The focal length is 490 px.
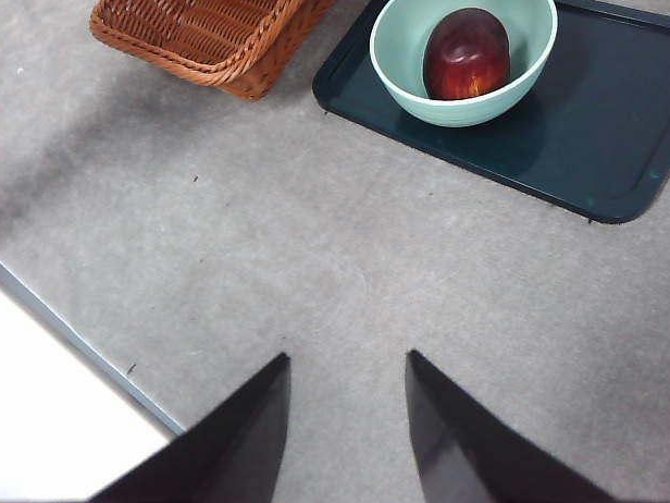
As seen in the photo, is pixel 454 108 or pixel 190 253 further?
pixel 190 253

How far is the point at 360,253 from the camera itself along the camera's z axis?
1.130ft

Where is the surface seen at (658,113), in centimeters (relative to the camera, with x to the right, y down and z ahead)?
(21.2, -9.0, 31.8)

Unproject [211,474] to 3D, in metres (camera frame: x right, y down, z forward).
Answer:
(-0.018, 0.033, 0.073)

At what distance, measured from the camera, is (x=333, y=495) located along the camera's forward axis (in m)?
0.288

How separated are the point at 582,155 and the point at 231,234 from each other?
25.6 centimetres

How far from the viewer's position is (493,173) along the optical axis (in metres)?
0.332

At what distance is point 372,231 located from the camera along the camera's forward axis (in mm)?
349

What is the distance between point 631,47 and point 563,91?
5.7cm

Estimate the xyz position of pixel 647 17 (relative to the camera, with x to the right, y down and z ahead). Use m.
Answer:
(0.223, -0.167, 0.344)

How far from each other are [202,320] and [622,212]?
288mm

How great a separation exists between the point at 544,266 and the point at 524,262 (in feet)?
0.038

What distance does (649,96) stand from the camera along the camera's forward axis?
0.324 metres

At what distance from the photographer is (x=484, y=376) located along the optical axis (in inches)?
11.42

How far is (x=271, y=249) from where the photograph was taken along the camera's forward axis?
1.201ft

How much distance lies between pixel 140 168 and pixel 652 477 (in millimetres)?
427

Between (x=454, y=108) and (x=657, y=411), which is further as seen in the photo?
(x=454, y=108)

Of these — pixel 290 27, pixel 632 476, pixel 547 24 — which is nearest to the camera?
pixel 632 476

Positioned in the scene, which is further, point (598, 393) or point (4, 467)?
point (4, 467)

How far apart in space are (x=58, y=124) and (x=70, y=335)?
227 mm

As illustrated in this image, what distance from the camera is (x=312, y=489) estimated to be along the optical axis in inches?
11.54

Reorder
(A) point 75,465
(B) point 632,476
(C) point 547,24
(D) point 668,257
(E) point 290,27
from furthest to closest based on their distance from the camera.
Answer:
(E) point 290,27 → (A) point 75,465 → (C) point 547,24 → (D) point 668,257 → (B) point 632,476

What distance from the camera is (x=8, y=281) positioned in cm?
43.1
